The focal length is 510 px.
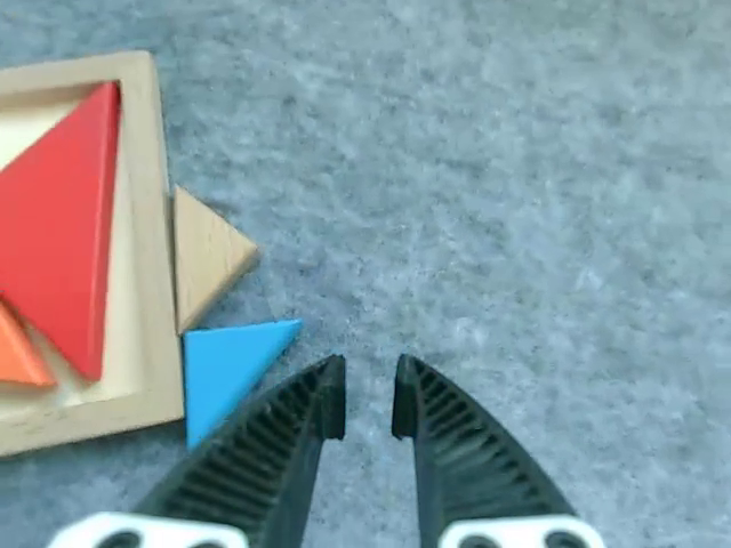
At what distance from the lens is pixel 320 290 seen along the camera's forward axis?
0.541 ft

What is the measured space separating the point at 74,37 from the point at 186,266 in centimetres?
10.1

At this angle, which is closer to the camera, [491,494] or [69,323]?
[491,494]

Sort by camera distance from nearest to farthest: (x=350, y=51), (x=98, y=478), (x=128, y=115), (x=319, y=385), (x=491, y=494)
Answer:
(x=491, y=494)
(x=319, y=385)
(x=98, y=478)
(x=128, y=115)
(x=350, y=51)

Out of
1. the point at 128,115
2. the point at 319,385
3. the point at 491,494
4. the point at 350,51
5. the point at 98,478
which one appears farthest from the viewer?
the point at 350,51

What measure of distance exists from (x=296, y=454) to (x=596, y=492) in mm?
103

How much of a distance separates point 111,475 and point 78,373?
0.031 meters

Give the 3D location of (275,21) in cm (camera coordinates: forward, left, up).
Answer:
(19.1, 3.8, 9.4)

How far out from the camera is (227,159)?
175mm

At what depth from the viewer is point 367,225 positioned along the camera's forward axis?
171 mm

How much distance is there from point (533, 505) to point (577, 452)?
85mm

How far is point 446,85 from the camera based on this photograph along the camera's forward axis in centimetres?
18.8

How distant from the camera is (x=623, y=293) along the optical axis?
0.557ft

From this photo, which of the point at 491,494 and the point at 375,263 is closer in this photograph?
the point at 491,494

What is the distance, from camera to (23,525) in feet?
0.465

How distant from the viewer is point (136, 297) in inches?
6.19

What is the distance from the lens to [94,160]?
16.2cm

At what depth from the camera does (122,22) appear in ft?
0.612

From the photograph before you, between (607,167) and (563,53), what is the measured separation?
0.048m

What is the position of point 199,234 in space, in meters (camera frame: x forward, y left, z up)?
(0.159, 0.055, 0.012)

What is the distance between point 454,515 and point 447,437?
20 millimetres

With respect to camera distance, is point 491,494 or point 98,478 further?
point 98,478

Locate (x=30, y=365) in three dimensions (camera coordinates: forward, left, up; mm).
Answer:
(144, 98, -26)
